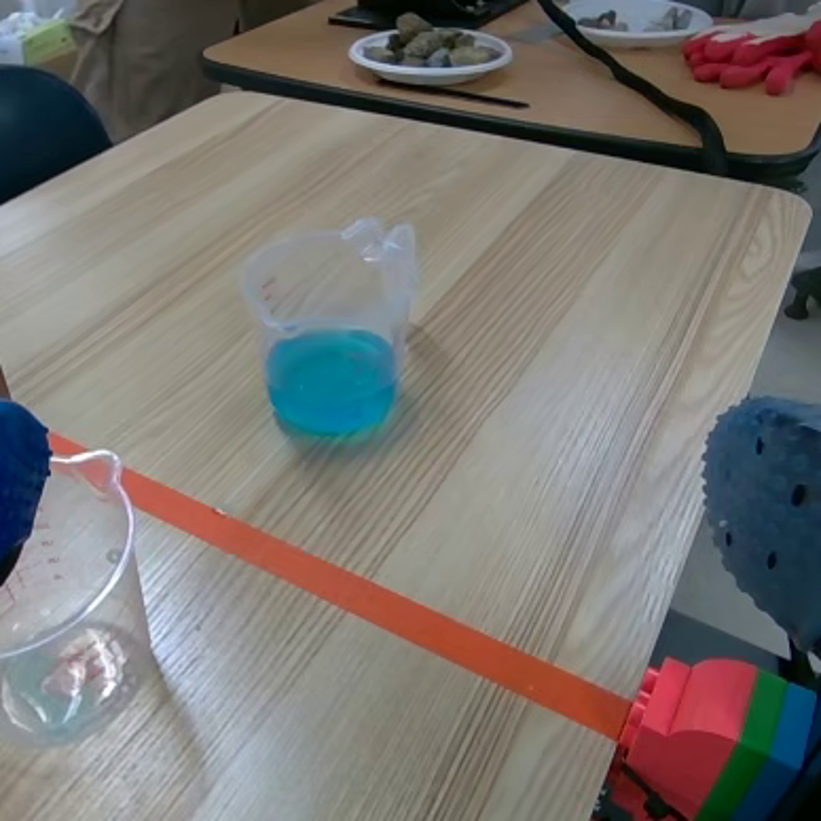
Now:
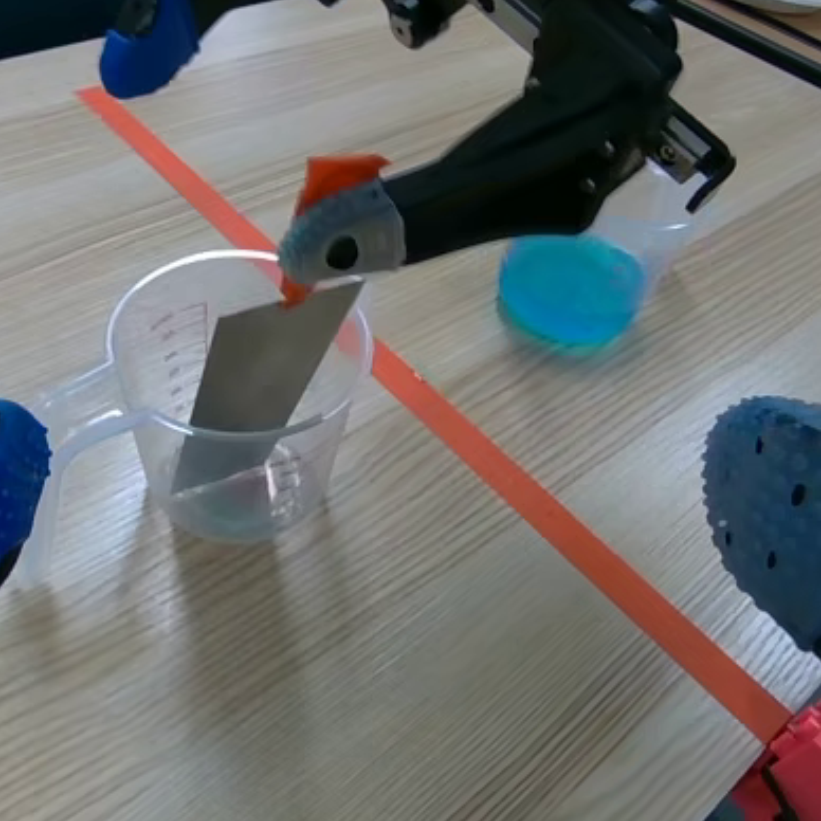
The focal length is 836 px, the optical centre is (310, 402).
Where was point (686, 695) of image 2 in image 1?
[536, 721]
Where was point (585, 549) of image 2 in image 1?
[411, 619]
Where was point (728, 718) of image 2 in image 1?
[578, 728]
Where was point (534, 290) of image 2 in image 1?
[298, 397]
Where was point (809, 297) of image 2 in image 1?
[545, 318]
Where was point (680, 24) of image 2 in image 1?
[376, 116]
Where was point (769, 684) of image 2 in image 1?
[604, 682]
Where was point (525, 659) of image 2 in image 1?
[384, 746]
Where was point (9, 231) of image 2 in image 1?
out of view
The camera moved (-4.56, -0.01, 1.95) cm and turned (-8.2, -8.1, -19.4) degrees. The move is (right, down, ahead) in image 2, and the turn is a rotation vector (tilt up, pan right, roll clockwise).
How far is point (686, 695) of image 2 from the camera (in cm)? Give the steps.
In image 1: (536, 721)
Lens distortion: small
With the camera's turn undone = (536, 721) rotated by (8.2, 8.1, 19.4) degrees = (551, 677)
Disparity in x = 551 - 686 = -135 px
Pixels from centre = 551 - 310 = 241 px
Depth = (focal length * move right - pixels from centre * move ahead) / disparity = (836 * (-4.56) - 241 * 1.95) / (-135) = (-3812.16 - 469.95) / (-135) = -4282.11 / (-135) = 31.7 cm
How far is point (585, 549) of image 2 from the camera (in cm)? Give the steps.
In image 1: (411, 619)
Lens distortion: small
With the camera's turn undone = (411, 619) rotated by (8.2, 8.1, 19.4) degrees = (469, 541)
Disparity in x = 469 - 585 = -116 px
Pixels from centre = 469 - 310 = 159 px
Depth = (focal length * move right - pixels from centre * move ahead) / disparity = (836 * (-4.56) - 159 * 1.95) / (-116) = (-3812.16 - 310.05) / (-116) = -4122.21 / (-116) = 35.5 cm
